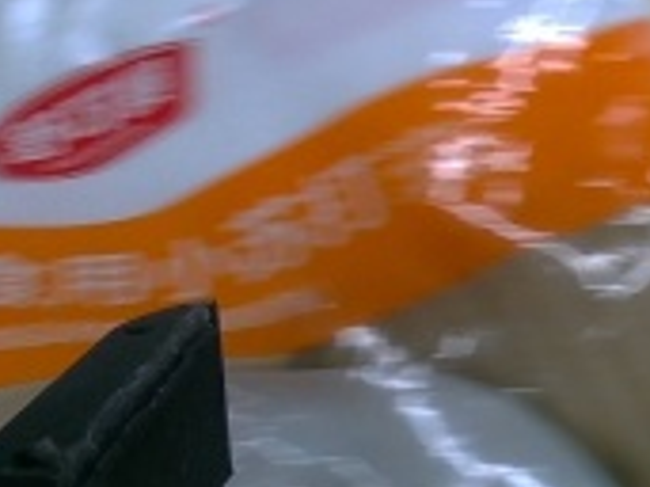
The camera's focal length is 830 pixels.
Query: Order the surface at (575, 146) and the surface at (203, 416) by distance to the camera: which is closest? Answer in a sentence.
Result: In the depth comparison of the surface at (575, 146) and the surface at (203, 416), the closer one is the surface at (203, 416).
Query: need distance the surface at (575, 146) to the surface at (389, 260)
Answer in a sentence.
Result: The surface at (575, 146) and the surface at (389, 260) sit about 0.038 m from each other.
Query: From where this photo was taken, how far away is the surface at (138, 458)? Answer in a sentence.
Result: Seen from the camera, the surface at (138, 458) lies at a depth of 0.074 m.
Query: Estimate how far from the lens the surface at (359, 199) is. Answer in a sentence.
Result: The scene depth at the surface at (359, 199) is 0.146 m.
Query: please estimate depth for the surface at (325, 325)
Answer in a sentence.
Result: The surface at (325, 325) sits 0.145 m from the camera.
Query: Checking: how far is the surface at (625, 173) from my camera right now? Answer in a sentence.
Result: The surface at (625, 173) has a depth from the camera of 0.138 m.
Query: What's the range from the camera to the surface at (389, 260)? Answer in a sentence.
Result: From the lens, the surface at (389, 260) is about 0.143 m away.
